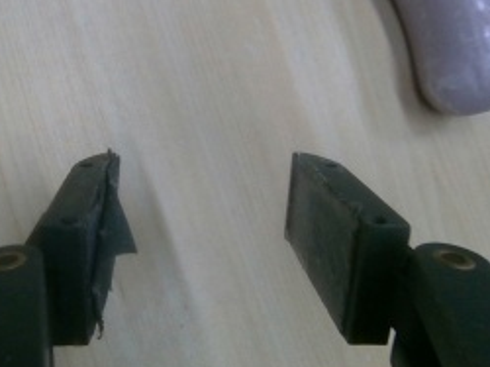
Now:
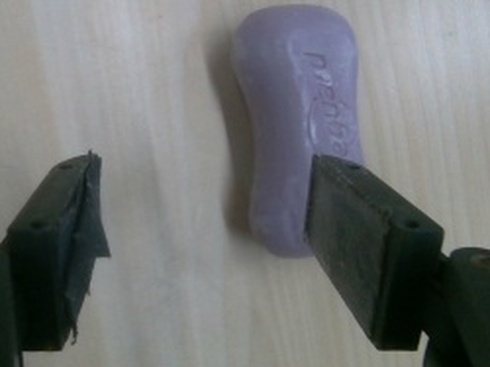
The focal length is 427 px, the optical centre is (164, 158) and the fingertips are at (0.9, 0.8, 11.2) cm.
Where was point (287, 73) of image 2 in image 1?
out of view
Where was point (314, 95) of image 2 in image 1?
out of view
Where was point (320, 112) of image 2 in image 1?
out of view
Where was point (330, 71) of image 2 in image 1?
out of view
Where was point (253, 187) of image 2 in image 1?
[426, 61]
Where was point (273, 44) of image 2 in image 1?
out of view
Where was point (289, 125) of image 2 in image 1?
[454, 0]
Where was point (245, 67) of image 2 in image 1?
out of view
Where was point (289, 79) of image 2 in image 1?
out of view
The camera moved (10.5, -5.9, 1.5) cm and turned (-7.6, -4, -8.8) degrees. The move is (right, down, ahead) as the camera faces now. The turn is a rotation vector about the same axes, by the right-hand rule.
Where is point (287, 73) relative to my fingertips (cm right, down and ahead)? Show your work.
Match in image 1: out of view, so can't triangulate
Estimated depth ≈ 14.6 cm
Right of the camera = (x - centre x) · depth / focal length = (287 - 164) · 14.6 / 427 = 4.2 cm
Down from the camera = (y - centre y) · depth / focal length = (73 - 158) · 14.6 / 427 = -2.9 cm
From the fingertips = (right, down, depth) - fingertips = (4.2, -2.9, 14.6) - (0.9, 0.8, 11.2) = (3.3, -3.7, 3.4) cm
Between the fingers? no
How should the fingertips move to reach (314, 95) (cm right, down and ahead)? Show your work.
Match in image 1: out of view, so can't triangulate
Estimated depth ≈ 14.6 cm
Right of the camera = (x - centre x) · depth / focal length = (314 - 164) · 14.6 / 427 = 5.1 cm
Down from the camera = (y - centre y) · depth / focal length = (95 - 158) · 14.6 / 427 = -2.2 cm
From the fingertips = (right, down, depth) - fingertips = (5.1, -2.2, 14.6) - (0.9, 0.8, 11.2) = (4.2, -3.0, 3.4) cm
Between the fingers? no
